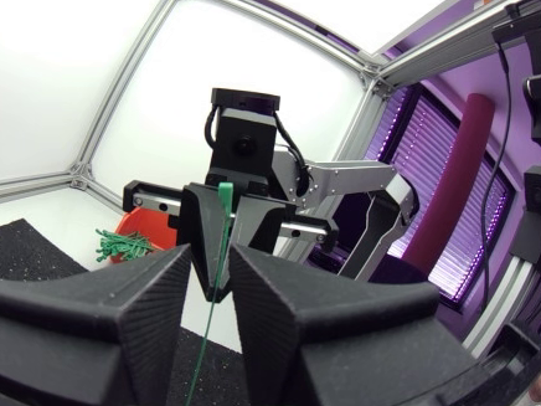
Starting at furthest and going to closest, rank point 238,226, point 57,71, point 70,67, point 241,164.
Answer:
point 70,67, point 57,71, point 241,164, point 238,226

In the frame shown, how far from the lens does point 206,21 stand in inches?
28.62

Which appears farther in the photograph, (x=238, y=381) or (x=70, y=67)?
(x=70, y=67)

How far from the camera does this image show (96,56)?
0.56m

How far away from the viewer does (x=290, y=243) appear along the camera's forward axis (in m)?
0.85

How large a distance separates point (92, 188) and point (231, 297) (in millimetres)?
545

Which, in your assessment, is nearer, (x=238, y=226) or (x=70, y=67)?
(x=238, y=226)

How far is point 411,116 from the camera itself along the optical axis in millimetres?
2503

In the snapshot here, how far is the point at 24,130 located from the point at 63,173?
25.8cm

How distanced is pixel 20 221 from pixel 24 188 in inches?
5.37

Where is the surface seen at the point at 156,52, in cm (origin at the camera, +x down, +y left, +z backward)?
(-46.5, 33.5, -72.8)

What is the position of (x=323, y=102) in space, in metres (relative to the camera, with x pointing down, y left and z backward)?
(-0.301, -0.171, -0.819)

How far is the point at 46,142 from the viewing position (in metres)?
0.55

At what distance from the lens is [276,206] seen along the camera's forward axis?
18.4 cm

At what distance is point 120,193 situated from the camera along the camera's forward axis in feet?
2.63

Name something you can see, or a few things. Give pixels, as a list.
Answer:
- tie (225,199)

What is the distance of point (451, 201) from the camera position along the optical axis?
83.49 inches

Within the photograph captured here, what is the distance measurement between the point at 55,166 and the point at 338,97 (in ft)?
2.91
